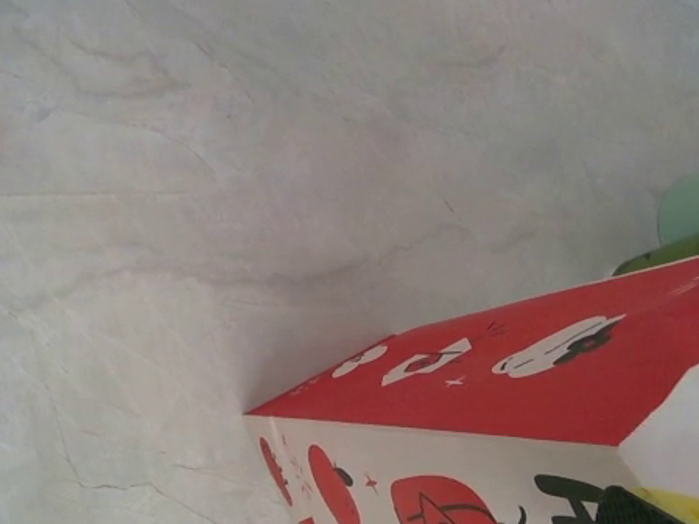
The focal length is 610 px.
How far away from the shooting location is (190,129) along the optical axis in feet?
1.194

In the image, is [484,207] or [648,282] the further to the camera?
[484,207]

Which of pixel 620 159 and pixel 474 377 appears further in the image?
pixel 620 159

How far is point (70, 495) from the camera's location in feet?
0.973

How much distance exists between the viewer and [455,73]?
0.451 m

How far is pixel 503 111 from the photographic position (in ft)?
1.512

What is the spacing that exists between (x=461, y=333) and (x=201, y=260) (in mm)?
158

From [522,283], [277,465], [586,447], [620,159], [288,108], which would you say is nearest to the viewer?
[586,447]

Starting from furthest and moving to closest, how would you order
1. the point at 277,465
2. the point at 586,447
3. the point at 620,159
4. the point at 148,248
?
the point at 620,159 > the point at 148,248 > the point at 277,465 > the point at 586,447

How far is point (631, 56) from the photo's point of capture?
0.524m

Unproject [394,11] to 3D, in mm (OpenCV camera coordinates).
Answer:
(31, -176, 441)

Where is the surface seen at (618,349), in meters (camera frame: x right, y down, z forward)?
(0.070, 0.023, 0.166)

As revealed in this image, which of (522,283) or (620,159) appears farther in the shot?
(620,159)

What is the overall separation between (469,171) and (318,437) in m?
0.252

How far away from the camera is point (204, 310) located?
0.345 m

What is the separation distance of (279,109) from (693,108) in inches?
14.29

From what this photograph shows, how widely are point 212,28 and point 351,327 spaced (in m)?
0.207

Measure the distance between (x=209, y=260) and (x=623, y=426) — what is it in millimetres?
267

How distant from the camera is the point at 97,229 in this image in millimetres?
330

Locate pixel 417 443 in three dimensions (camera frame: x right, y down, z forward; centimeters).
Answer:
(2.0, 5.4, 18.0)

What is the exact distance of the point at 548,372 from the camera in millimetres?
175

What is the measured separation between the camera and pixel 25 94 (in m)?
0.330

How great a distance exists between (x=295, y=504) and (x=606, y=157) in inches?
13.86
